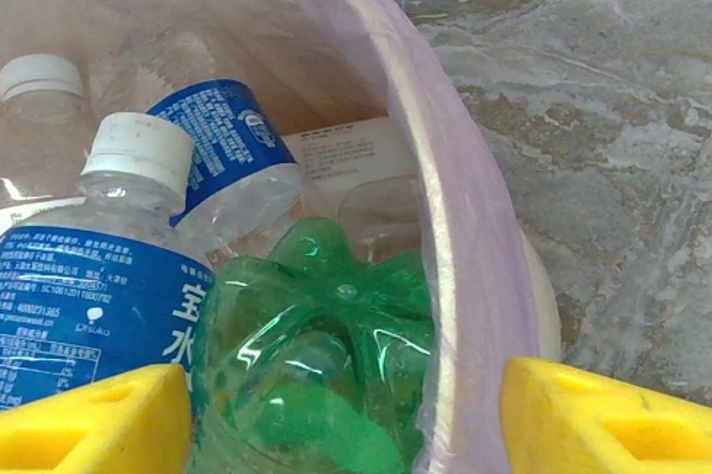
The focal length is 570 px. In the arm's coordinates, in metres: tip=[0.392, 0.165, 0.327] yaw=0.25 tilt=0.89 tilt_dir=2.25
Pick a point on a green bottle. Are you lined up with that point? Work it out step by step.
Green bottle: at (308, 362)
Where the gripper would land if lowered straight down: (393, 385)
Offset right in the picture ~ -0.012 m
Offset up in the picture ~ 0.004 m
Picture right, in the arm's axes = (cos(yaw), sin(yaw)) = (cos(0.25), sin(0.25)) = (0.969, 0.247)
Picture up, in the arm's axes = (-sin(yaw), cos(yaw)) = (-0.247, 0.969)
Move = offset right * picture right + offset up * picture up = -0.012 * (0.969, 0.247) + 0.004 * (-0.247, 0.969) = (-0.013, 0.001) m
New position = tip + move = (0.392, 0.165) + (-0.013, 0.001) = (0.379, 0.166) m
Distance to move = sqrt((-0.013)**2 + 0.001**2) = 0.013 m
Lined up (within 0.02 m)? 0.013 < 0.02, so yes
